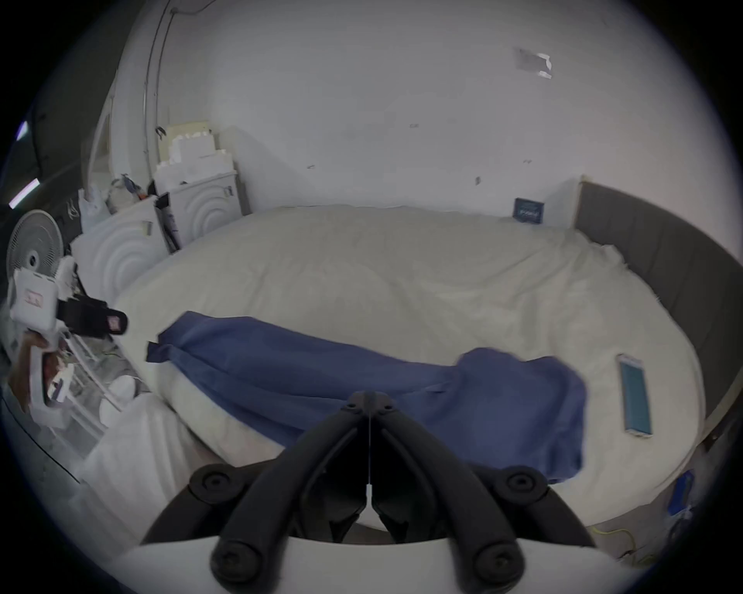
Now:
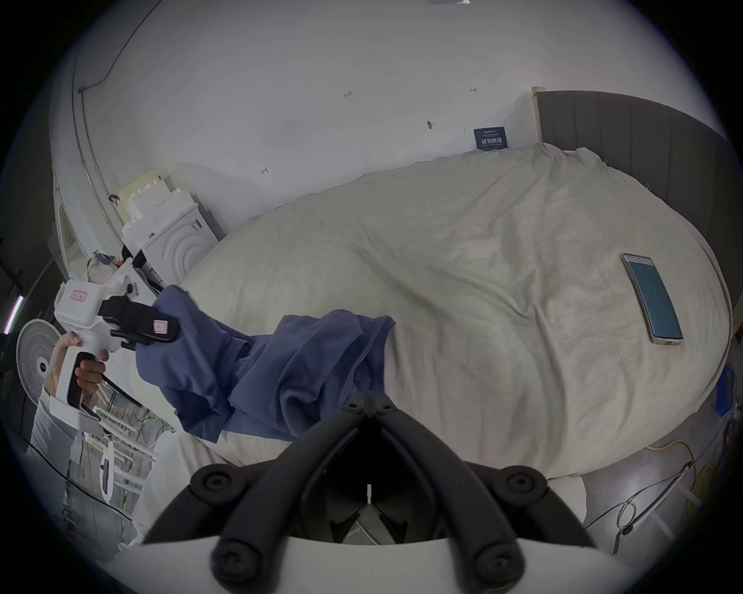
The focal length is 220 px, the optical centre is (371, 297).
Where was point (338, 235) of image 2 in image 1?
[372, 258]
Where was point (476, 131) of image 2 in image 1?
[517, 200]
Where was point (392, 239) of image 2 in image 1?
[424, 282]
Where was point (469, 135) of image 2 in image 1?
[509, 202]
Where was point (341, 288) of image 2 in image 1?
[369, 312]
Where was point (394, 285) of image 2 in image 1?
[421, 326]
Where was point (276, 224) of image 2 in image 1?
[308, 222]
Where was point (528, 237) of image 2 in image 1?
[544, 318]
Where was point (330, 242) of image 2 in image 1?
[363, 262]
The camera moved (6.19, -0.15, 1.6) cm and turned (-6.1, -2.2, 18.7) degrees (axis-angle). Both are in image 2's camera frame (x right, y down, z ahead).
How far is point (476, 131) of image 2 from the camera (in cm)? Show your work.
Match in image 1: (517, 200)
Lens distortion: too large to triangulate
Depth by eye ≈ 82.3 cm
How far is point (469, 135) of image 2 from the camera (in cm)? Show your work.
Match in image 1: (509, 202)
Lens distortion: too large to triangulate
Depth by eye ≈ 84.6 cm
